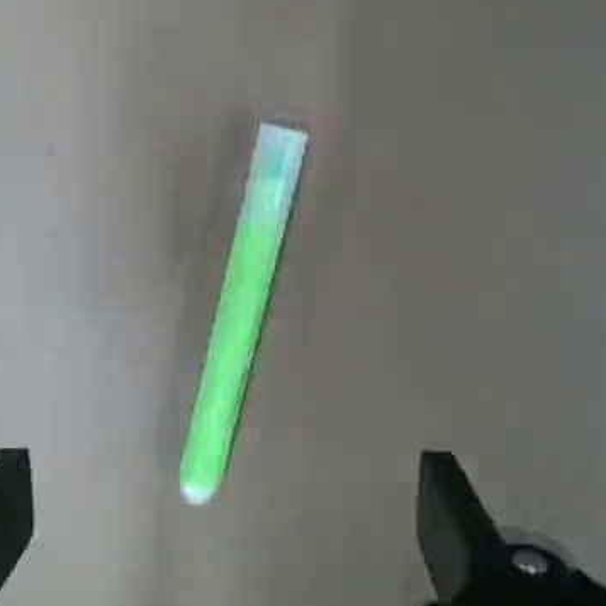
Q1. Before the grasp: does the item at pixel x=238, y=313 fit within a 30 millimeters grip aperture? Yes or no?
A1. yes

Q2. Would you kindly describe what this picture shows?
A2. A slim, bright green tube with a pale, translucent end lies on a plain greyish surface, with parts of a black gripper visible at the lower left and lower right edges.

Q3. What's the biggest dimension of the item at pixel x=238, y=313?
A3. 135 millimeters

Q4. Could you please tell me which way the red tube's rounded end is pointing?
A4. The tube is actually green rather than red, and its rounded end points toward the bottom of the picture.

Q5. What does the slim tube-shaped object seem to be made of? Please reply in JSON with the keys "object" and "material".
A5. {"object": "slim tube-shaped object", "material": "plastic, by the look of it"}

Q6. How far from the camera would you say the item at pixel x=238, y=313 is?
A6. 216 millimeters

